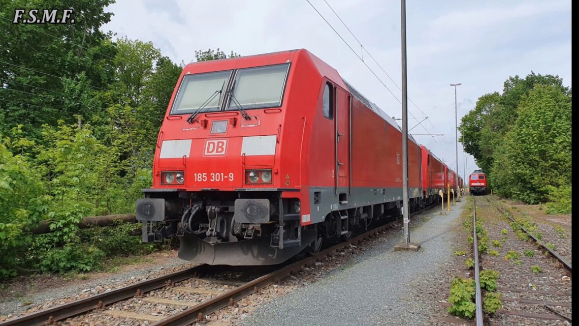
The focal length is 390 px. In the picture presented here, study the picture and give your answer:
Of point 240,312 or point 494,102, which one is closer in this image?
point 240,312

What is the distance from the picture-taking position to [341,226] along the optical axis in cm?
768

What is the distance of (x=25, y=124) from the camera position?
63.3 ft

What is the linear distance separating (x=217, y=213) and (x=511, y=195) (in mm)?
6577

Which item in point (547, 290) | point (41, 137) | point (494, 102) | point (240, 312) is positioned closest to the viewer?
point (240, 312)

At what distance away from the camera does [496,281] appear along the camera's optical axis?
6.20m

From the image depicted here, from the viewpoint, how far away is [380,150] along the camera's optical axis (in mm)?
10461

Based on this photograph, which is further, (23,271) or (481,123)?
(481,123)

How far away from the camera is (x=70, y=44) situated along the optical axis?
23.1 meters

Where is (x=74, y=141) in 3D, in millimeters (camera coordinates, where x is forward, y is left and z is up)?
(7496, 4098, 406)

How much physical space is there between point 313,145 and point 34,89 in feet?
68.3

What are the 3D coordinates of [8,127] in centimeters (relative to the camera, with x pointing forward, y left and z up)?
(1853, 1324, 165)

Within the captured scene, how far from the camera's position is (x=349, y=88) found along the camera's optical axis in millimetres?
8484

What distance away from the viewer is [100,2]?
2412cm

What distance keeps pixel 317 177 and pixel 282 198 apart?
107 centimetres

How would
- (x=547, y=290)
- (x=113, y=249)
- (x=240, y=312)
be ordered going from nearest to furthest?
1. (x=240, y=312)
2. (x=547, y=290)
3. (x=113, y=249)

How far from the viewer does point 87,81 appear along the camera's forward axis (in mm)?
22422

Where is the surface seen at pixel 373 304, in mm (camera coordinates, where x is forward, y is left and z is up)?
(5043, -1071, -1816)

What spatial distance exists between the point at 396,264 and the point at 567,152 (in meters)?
6.11

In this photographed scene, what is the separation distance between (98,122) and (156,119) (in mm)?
3369

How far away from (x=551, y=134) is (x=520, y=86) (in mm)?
4745

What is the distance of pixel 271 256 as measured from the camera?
588cm

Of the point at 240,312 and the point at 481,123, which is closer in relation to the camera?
the point at 240,312
